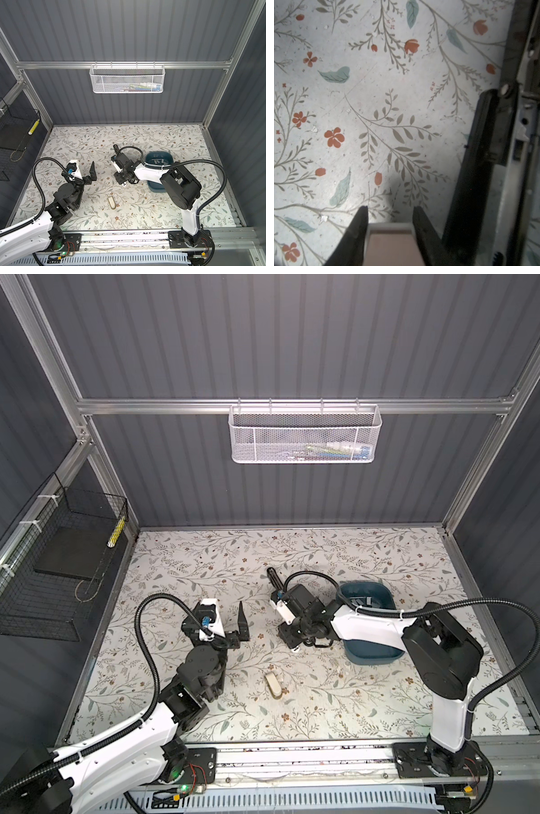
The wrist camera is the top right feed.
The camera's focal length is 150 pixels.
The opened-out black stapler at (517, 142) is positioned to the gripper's right.
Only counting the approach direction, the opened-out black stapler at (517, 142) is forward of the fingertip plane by 0.007 m.
